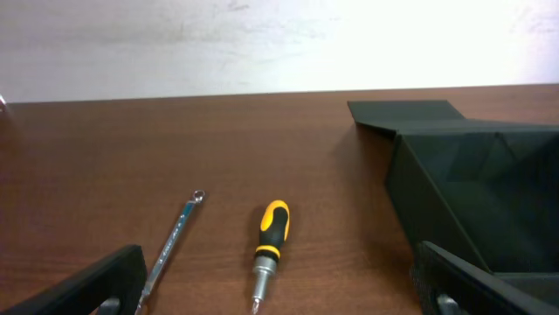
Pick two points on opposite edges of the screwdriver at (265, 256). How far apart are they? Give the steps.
True size ≈ 2.4 cm
Edges: (255, 254), (279, 259)
Size in pixels = √((279 - 255)² + (259 - 254)²) = 25 px
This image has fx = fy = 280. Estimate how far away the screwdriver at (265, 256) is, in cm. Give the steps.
Distance from the camera = focal length · true size / size in pixels = 280 · 2.4 / 25 = 26.9 cm
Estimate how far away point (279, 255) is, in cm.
29.6
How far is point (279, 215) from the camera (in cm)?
30.1
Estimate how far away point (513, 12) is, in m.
0.541
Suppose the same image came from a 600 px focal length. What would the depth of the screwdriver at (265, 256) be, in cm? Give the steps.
Distance from the camera = focal length · true size / size in pixels = 600 · 2.4 / 25 = 57.6 cm
